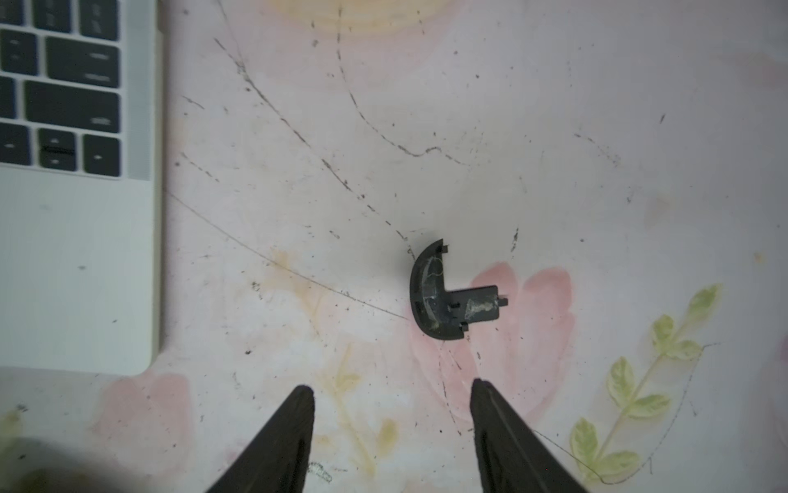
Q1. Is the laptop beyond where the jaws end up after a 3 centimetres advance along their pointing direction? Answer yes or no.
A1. yes

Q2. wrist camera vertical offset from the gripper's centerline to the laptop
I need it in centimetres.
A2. 10.4 centimetres up

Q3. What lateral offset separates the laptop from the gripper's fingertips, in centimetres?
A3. 14.0 centimetres to the left

